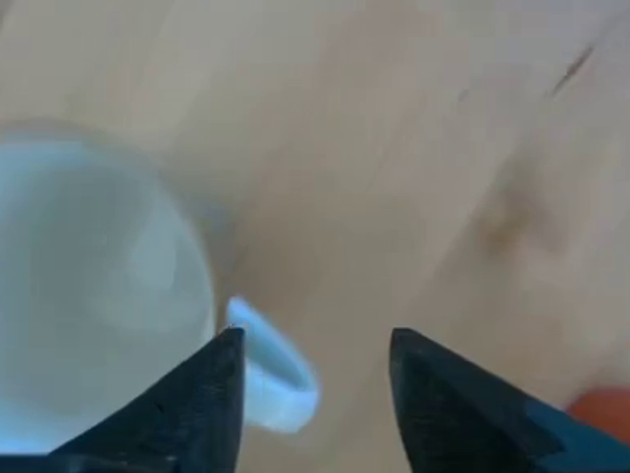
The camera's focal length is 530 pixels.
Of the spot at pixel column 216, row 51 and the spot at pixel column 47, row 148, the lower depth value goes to the spot at pixel column 47, row 148.
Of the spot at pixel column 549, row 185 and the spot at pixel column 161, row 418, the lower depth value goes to the spot at pixel column 161, row 418.
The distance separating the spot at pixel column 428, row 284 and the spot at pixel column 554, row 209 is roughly 71 millimeters.
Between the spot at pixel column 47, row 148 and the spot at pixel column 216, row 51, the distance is 134 millimeters.
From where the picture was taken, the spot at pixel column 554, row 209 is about 267 millimeters away.
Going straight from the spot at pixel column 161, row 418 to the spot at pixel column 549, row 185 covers 247 millimeters.
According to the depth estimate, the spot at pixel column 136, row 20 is 245 millimeters from the camera.
